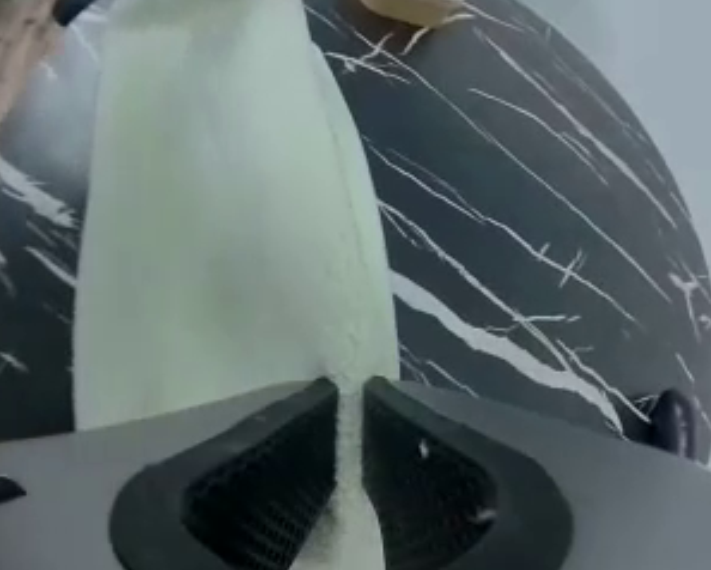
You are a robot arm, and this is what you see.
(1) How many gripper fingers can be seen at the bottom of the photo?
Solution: Two fingers
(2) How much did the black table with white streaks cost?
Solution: The photo can't show what the table cost, so I can't tell.
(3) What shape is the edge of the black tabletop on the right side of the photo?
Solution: The edge of the tabletop is curved, like part of a circle.
(4) What depth would a depth sensor at the camera report for pixel (144, 245)? A rough figure will do.
Solution: 6 inches
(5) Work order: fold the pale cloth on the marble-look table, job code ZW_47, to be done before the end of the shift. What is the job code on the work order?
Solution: The job code on the work order is ZW_47.
(6) How far back from the lens is pixel (424, 92)? A rough figure will do.
Solution: 11 inches
(7) For this image, determine the depth of the cloth seen at (211, 221). A rough figure will do.
Solution: 6 inches
(8) whats closer to the camera pixel (539, 20) or pixel (561, 188)
Solution: pixel (561, 188)
